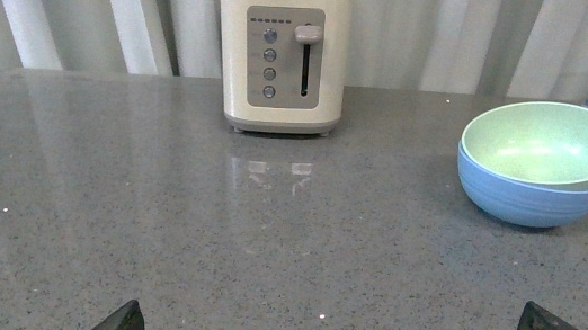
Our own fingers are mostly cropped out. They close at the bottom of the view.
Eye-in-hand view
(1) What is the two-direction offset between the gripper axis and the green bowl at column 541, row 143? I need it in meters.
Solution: It's 0.253 metres right and 0.088 metres down in the gripper's frame.
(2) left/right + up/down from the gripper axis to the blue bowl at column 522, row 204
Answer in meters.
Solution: To line the gripper up with the blue bowl at column 522, row 204 in its own frame, it should move 0.194 metres right and 0.108 metres down.
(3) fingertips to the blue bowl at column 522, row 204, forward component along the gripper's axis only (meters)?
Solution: Looks like 0.260 metres.
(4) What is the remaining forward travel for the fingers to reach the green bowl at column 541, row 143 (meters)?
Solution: Still 0.357 metres.
